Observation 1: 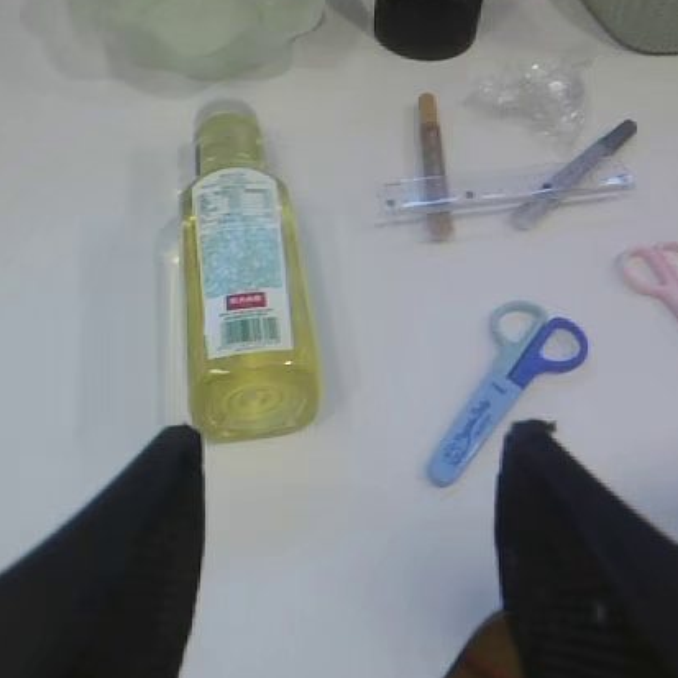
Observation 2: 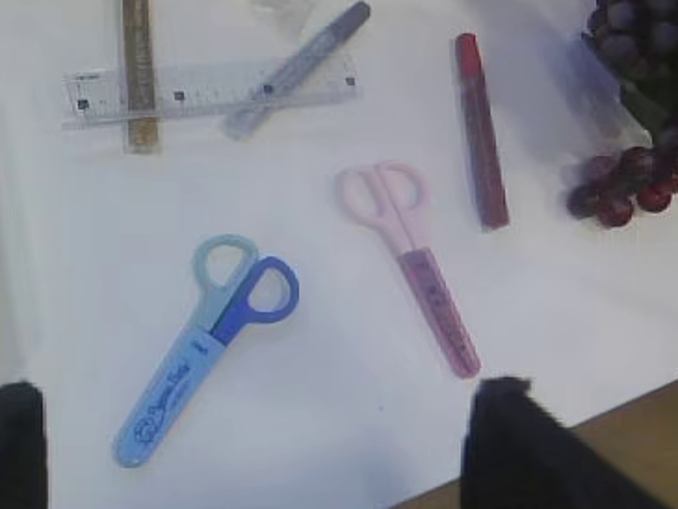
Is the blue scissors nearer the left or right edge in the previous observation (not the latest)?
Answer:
right
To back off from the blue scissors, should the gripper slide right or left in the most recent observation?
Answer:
right
